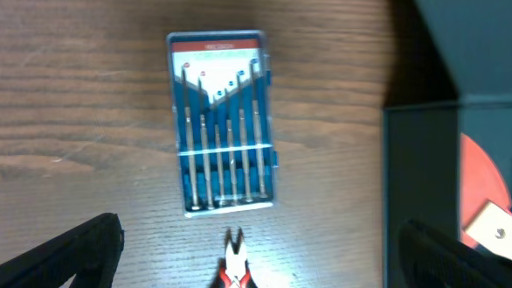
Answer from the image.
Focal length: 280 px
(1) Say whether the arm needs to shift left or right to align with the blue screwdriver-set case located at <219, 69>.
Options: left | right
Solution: left
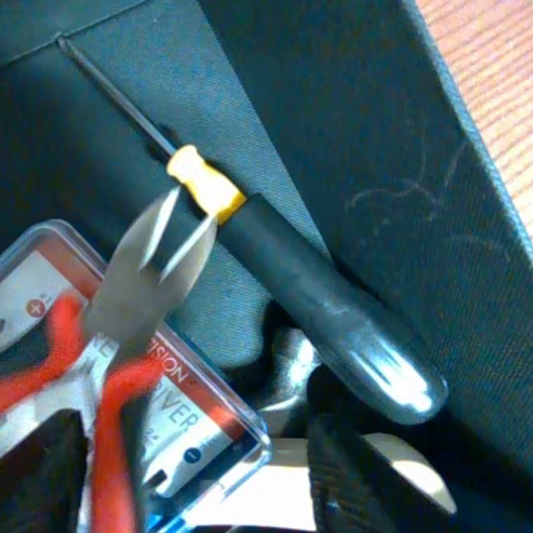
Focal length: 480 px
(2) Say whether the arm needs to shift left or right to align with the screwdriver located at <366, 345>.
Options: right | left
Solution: right
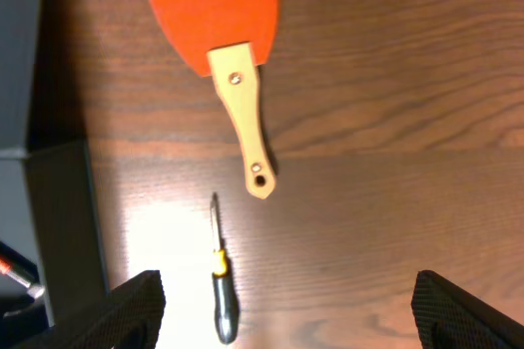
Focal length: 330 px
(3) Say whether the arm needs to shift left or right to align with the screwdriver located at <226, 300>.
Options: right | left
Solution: left
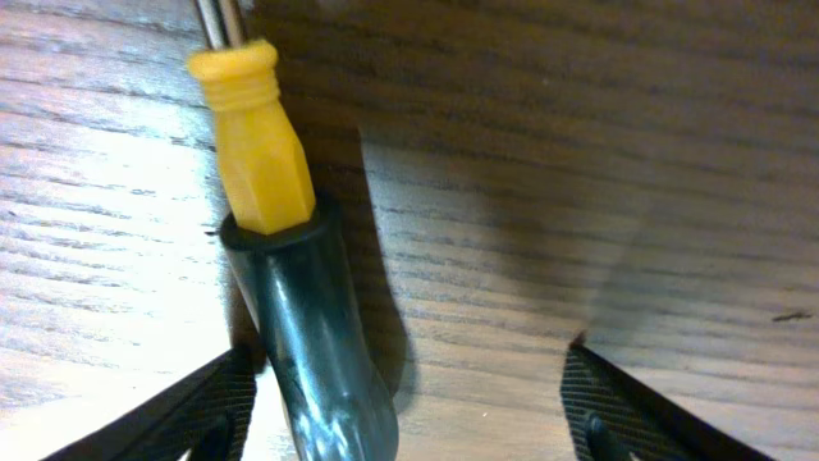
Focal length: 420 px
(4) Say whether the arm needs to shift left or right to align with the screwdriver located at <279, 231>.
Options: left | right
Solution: left
